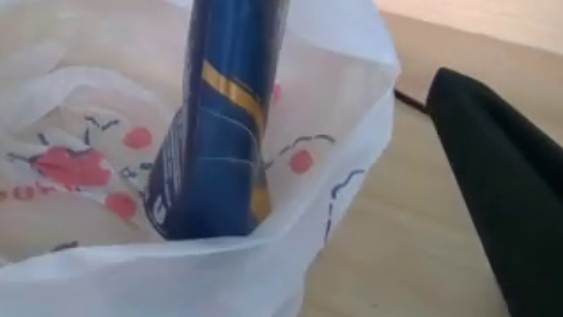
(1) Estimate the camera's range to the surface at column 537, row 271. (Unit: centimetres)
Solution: 9.6 cm
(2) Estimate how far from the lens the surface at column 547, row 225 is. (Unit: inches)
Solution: 3.7 in
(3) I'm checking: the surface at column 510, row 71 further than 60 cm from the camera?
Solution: nope
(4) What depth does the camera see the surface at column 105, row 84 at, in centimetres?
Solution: 28.4 cm
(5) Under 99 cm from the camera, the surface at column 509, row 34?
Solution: yep
